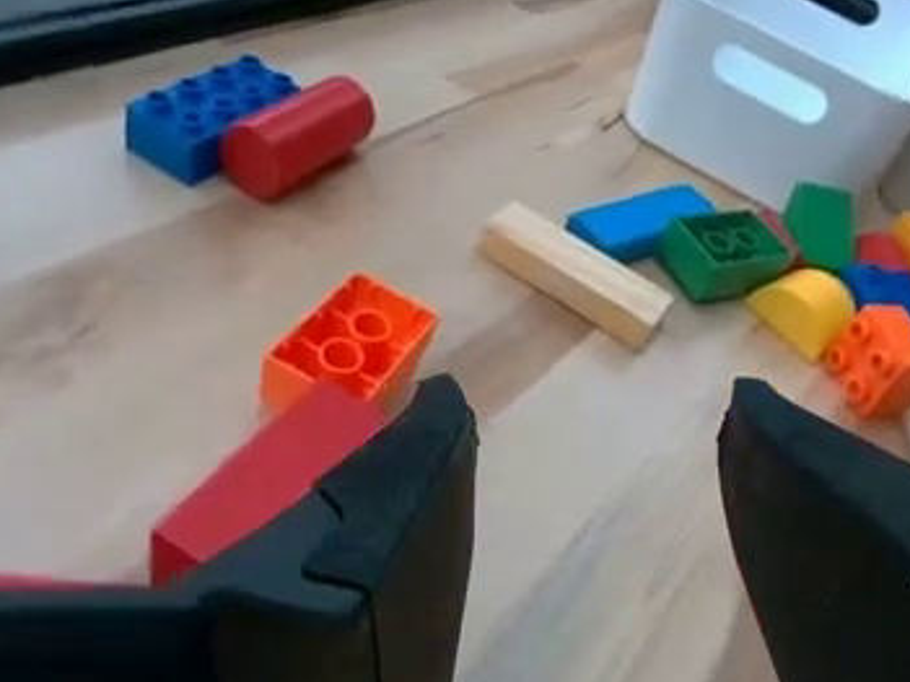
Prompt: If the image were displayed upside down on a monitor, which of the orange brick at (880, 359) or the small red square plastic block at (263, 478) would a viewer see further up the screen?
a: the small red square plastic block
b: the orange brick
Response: a

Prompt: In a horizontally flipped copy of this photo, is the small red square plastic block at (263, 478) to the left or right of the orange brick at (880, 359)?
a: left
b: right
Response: b

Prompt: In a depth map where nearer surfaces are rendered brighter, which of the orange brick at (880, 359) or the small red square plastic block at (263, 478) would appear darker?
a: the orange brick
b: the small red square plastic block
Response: a

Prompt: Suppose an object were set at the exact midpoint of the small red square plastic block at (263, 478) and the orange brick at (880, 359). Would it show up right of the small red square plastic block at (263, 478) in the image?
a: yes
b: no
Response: a

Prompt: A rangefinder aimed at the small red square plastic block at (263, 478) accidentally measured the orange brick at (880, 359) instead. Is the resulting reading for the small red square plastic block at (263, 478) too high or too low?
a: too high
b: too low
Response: a

